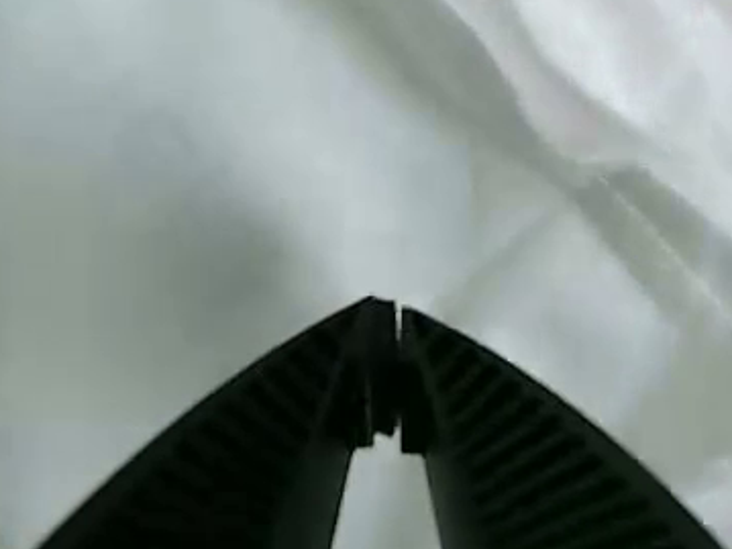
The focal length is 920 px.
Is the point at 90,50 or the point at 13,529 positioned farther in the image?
the point at 13,529

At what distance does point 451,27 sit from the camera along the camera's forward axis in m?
0.136

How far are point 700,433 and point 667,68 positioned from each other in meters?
0.079

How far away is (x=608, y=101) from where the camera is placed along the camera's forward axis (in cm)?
14.2

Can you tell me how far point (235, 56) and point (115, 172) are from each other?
1.19 inches

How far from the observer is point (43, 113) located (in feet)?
0.493

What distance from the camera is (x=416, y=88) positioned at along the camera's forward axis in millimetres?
144

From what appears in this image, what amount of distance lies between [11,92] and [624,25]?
96 millimetres

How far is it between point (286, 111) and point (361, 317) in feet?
0.129

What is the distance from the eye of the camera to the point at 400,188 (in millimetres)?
156

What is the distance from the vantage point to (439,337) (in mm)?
124

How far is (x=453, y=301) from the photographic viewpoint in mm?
168

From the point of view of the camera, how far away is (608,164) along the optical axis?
5.82 inches

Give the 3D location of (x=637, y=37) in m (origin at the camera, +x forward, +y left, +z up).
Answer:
(0.137, -0.041, 0.036)

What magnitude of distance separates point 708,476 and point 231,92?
0.123 meters

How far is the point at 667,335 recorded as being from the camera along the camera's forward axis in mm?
170

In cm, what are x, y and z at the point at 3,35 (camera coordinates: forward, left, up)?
(14.3, 5.5, 3.6)

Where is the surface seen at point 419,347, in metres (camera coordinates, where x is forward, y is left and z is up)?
(0.122, -0.007, -0.009)

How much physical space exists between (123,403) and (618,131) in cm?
10.7

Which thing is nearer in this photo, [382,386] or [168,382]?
[382,386]
